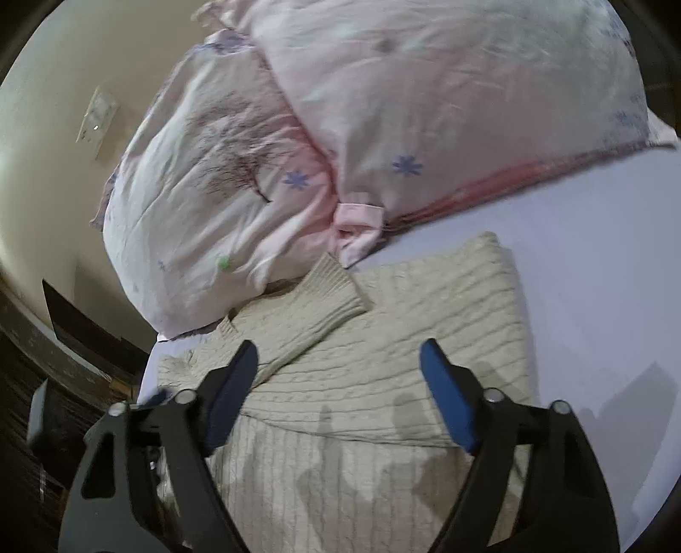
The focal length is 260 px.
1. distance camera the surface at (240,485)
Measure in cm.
17.6 cm.
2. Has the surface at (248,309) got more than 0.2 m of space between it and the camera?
Yes.
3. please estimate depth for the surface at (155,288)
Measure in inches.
13.5 in.
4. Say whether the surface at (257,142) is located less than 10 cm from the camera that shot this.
No.
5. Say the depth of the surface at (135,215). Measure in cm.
28.5 cm.
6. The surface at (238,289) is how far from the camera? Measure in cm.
32.8 cm.
